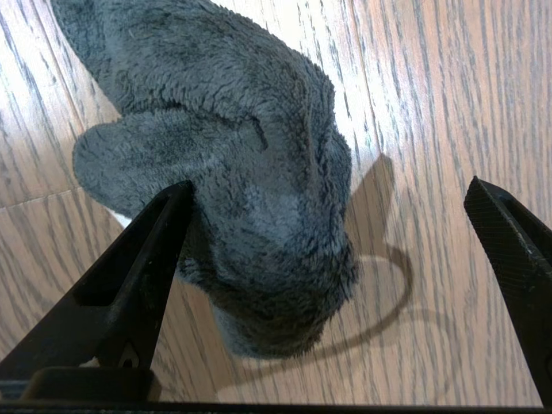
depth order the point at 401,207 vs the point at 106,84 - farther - The point at 401,207.
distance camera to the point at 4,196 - 17.1cm.
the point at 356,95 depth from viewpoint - 17.5cm.
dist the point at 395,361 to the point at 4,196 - 21.7cm.
